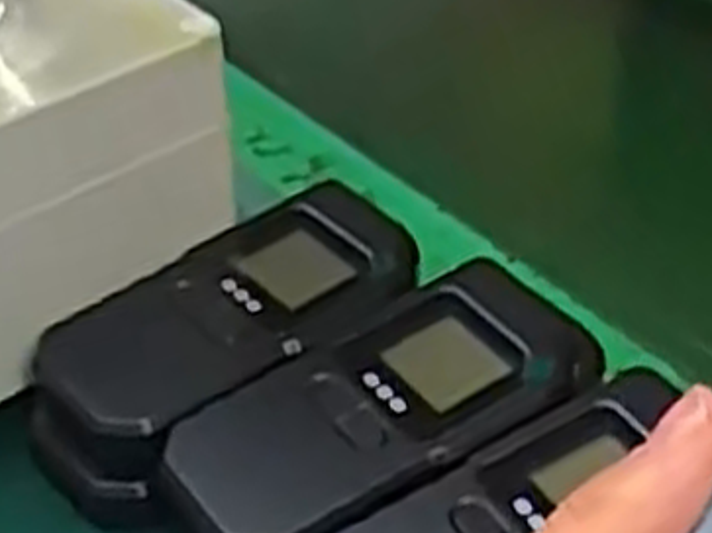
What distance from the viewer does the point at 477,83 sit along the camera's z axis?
54.20 inches

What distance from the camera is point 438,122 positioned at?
1.403m

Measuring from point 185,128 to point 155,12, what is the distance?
38 mm

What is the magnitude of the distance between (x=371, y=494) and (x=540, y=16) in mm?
1022

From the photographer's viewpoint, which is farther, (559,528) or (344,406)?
(344,406)

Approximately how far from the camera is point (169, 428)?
1.331ft

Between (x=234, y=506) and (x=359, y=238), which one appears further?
(x=359, y=238)

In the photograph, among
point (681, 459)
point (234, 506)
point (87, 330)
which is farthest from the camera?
point (87, 330)

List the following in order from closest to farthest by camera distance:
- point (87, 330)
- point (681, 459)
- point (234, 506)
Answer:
point (681, 459)
point (234, 506)
point (87, 330)

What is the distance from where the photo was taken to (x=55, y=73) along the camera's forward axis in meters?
0.411

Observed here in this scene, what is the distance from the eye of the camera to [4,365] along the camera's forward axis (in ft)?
1.409

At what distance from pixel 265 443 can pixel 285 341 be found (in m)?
0.037

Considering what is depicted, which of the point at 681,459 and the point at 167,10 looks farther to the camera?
the point at 167,10

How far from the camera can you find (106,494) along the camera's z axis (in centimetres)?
41.9

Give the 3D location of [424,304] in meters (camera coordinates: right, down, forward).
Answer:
(0.019, 0.011, 0.431)

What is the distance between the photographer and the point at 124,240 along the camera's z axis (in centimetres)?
44.1

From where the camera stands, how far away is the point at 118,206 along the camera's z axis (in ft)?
1.425

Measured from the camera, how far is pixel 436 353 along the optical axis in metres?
0.418

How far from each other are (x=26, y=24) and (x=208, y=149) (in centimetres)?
6.4

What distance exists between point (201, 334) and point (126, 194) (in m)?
0.046

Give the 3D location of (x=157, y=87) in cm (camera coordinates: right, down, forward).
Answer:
(-5.4, -4.9, 41.9)

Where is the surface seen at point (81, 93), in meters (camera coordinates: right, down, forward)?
(-0.073, -0.046, 0.406)

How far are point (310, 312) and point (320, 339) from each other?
11 millimetres
